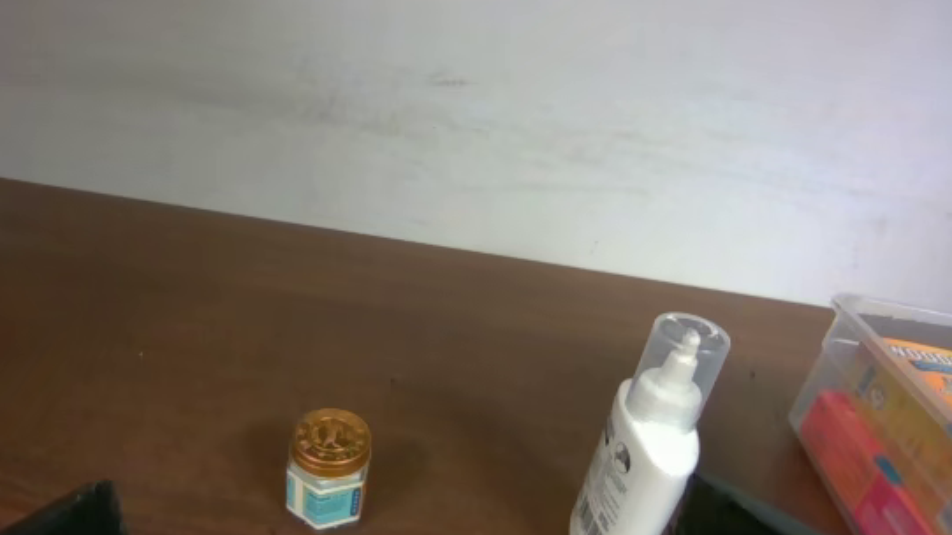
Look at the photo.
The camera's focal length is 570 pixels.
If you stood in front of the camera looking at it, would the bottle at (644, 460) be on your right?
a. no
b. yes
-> a
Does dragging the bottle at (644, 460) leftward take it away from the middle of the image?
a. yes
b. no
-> b
